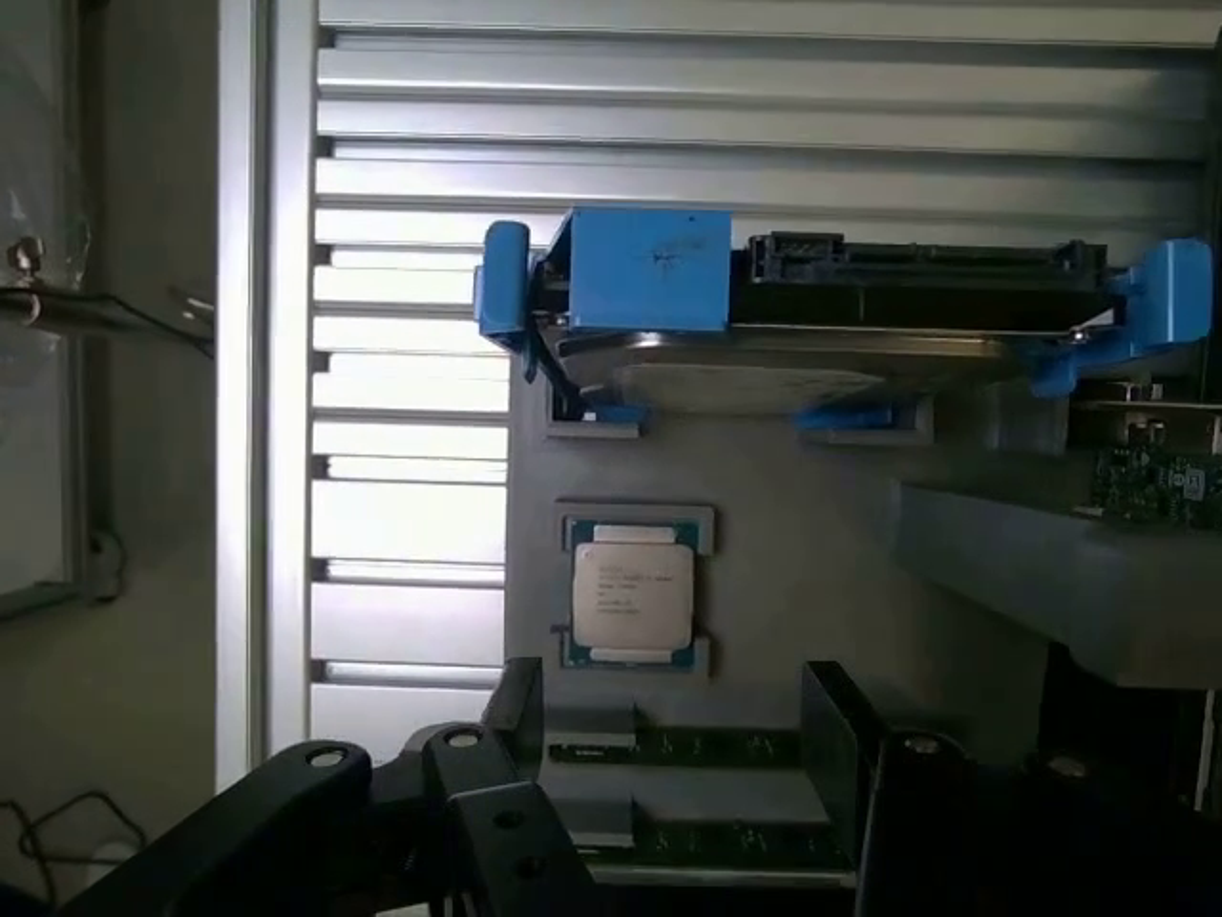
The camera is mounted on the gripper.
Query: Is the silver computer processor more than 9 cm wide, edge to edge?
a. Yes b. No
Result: b. No
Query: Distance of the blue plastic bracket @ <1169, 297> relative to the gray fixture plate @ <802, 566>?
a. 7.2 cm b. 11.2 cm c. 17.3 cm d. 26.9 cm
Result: c. 17.3 cm
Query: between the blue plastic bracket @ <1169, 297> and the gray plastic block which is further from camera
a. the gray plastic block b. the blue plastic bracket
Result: a. the gray plastic block
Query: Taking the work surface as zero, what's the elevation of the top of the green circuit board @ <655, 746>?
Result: 2.6 cm.
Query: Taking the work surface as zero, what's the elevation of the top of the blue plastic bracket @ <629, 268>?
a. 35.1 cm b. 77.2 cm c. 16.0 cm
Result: c. 16.0 cm
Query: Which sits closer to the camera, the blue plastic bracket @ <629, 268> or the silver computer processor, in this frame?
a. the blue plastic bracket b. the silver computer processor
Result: a. the blue plastic bracket
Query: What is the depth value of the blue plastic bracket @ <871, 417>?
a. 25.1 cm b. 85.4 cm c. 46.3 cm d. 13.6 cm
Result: a. 25.1 cm
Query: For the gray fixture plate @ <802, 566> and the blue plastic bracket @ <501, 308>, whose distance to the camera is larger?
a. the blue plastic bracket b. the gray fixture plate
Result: b. the gray fixture plate
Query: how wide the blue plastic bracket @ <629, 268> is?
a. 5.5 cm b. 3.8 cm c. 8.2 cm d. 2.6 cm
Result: d. 2.6 cm
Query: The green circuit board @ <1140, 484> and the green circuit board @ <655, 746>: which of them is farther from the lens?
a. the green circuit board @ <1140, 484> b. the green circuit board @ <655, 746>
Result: b. the green circuit board @ <655, 746>
